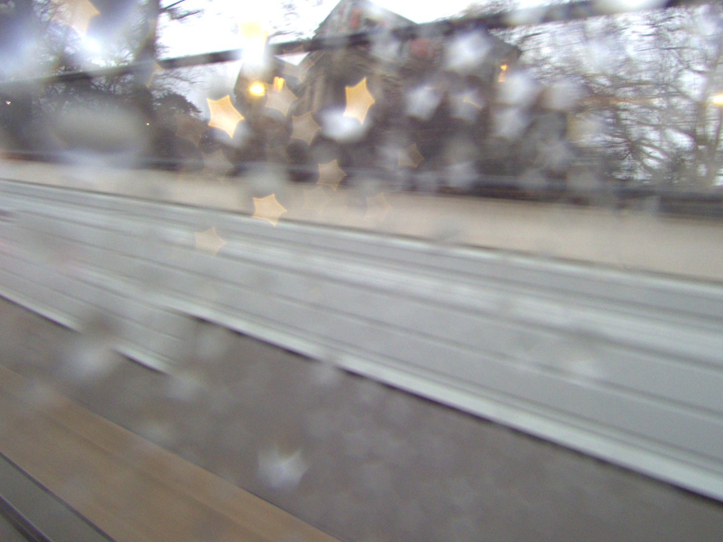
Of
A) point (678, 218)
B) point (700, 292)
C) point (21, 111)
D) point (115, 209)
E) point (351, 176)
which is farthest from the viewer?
point (351, 176)

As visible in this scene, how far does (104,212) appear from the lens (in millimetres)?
4115

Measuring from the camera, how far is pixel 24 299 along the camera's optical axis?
16.1 ft

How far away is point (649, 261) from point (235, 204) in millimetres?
13113

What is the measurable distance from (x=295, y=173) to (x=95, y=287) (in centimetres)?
878

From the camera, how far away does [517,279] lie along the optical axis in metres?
2.11

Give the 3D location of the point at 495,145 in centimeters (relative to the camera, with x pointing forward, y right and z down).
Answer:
(217, 66, -59)

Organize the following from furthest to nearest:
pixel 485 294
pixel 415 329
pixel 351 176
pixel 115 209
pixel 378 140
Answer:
1. pixel 351 176
2. pixel 115 209
3. pixel 378 140
4. pixel 415 329
5. pixel 485 294

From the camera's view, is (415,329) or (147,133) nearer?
(415,329)

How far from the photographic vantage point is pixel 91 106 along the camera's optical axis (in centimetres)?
479

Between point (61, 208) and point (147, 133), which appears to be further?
point (61, 208)

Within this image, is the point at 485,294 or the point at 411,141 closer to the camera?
the point at 485,294

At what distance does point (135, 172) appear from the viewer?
3.99m

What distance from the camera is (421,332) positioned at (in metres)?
2.30

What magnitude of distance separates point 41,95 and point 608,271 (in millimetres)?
6542

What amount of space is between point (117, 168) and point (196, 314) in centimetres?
179

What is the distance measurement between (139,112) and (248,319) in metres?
2.59

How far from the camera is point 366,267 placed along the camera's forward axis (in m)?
2.55

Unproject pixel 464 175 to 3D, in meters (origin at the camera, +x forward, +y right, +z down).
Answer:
(2.39, 0.55, -0.49)

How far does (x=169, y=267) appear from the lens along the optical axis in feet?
11.6

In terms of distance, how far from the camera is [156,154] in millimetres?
4016

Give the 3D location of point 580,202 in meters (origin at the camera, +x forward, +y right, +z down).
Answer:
(8.92, 4.44, -1.34)

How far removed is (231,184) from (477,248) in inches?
502
